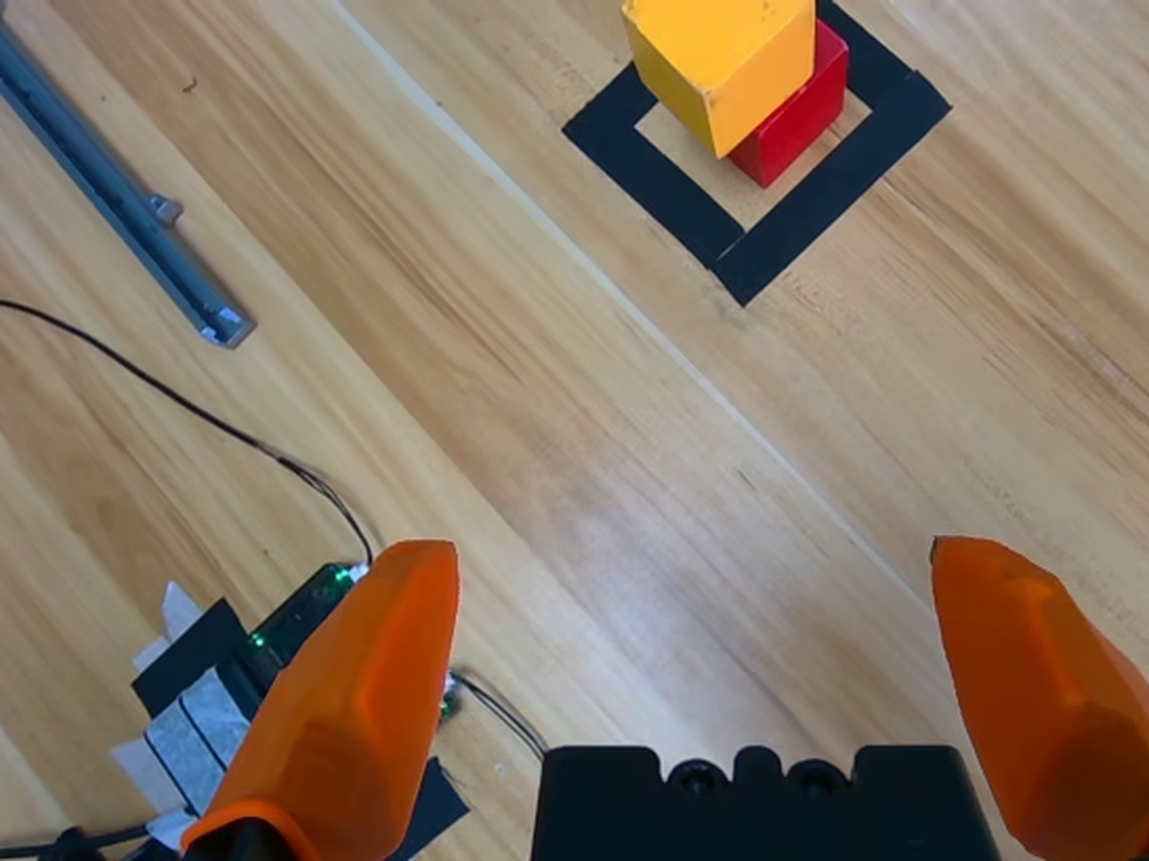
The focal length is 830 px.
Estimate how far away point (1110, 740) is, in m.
0.100
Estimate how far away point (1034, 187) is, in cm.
28.6
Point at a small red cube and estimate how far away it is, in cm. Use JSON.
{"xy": [811, 110], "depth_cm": 27.9}
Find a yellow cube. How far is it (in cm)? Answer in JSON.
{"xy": [721, 61], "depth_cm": 22.8}
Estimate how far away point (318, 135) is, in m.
0.335
